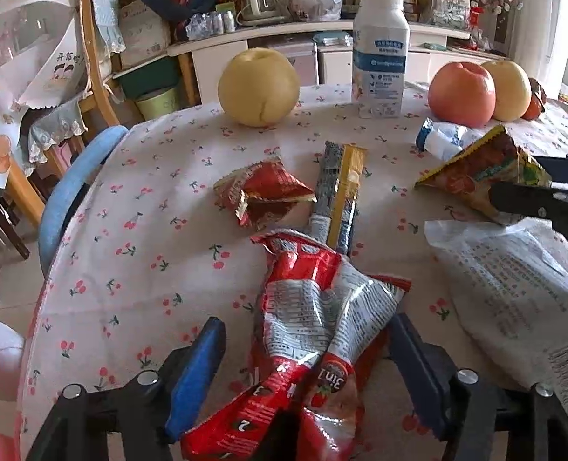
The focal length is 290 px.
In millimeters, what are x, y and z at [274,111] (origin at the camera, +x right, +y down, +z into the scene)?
(-10, -111, 249)

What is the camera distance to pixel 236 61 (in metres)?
0.233

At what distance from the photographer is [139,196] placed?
0.220 metres

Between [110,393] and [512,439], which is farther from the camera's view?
[110,393]

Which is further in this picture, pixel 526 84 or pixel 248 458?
pixel 526 84

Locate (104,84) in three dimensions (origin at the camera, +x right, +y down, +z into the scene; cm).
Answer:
(-78.5, -63.4, 93.4)

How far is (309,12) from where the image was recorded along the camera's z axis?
0.953 m

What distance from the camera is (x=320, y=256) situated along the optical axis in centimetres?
12.4

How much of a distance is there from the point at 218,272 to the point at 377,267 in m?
0.087

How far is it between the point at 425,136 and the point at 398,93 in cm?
7.8

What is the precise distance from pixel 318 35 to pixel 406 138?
116.5 centimetres

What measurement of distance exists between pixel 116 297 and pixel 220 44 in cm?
119.0

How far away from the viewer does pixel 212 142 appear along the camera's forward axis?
26.1 centimetres

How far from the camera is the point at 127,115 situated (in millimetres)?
1228

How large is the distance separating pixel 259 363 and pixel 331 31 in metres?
1.376

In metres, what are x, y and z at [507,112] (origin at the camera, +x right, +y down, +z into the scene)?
(0.260, -0.146, 0.240)

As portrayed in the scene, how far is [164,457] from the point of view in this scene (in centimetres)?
4.3

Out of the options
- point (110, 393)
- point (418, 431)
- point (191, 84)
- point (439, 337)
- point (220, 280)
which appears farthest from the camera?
point (191, 84)

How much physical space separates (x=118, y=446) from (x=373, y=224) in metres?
0.189

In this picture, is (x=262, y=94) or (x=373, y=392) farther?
(x=262, y=94)

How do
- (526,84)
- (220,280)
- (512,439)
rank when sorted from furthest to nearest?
1. (526,84)
2. (220,280)
3. (512,439)

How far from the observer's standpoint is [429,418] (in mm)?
59

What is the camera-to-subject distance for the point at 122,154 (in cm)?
28.2
